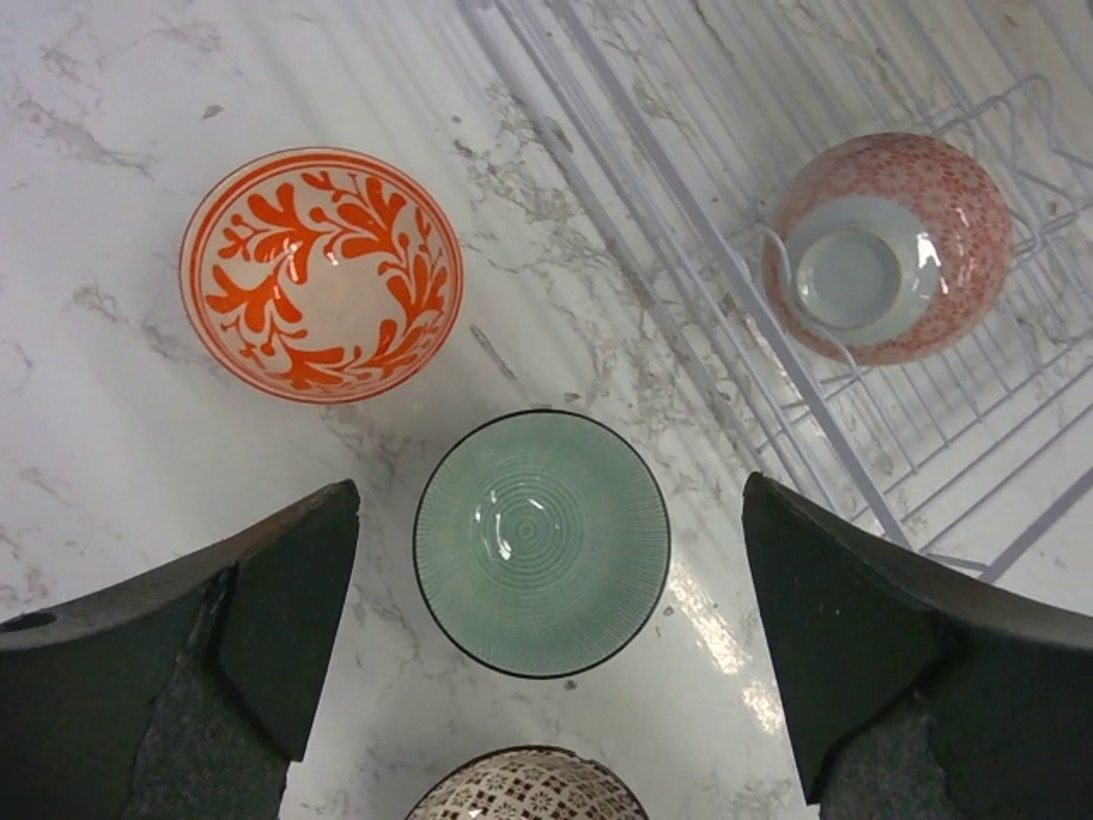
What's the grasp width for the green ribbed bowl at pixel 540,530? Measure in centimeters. 11.0cm
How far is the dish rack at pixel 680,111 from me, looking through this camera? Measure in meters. 0.411m
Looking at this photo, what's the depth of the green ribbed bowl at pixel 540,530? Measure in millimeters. 330mm
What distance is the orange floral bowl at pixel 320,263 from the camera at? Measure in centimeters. 32.4cm
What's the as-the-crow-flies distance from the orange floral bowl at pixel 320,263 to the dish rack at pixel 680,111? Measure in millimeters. 239mm
